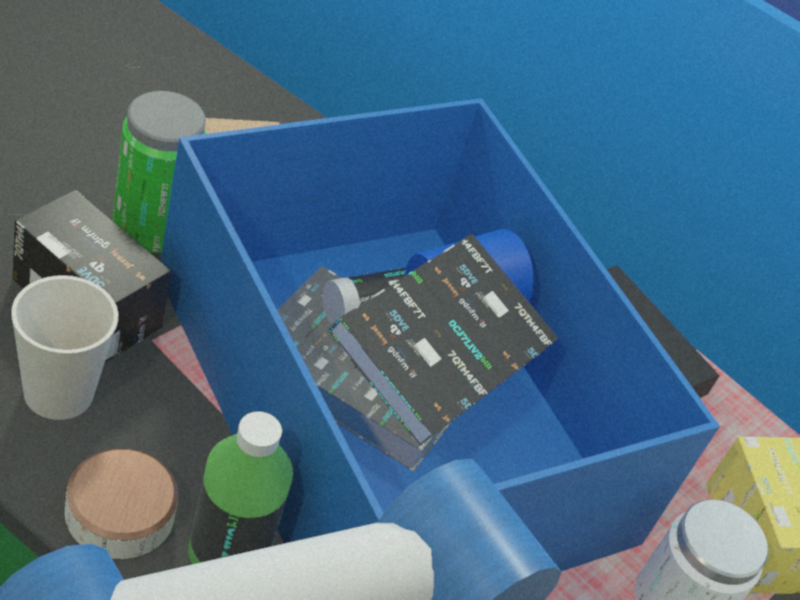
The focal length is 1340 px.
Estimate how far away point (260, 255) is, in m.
1.278
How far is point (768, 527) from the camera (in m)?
1.119
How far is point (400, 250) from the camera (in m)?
1.338
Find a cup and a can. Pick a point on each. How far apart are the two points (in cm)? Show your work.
Cup: pixel (62, 326), depth ≈ 111.3 cm
Can: pixel (121, 502), depth ≈ 102.7 cm
Offset in the image plane ≈ 14.9 cm
Depth offset = 111.3 - 102.7 = 8.6 cm
Distance = sqrt(offset in the image plane^2 + depth offset^2) = sqrt(14.9^2 + 8.6^2) = 17.2 cm
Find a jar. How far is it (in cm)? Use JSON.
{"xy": [151, 163], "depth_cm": 117.5}
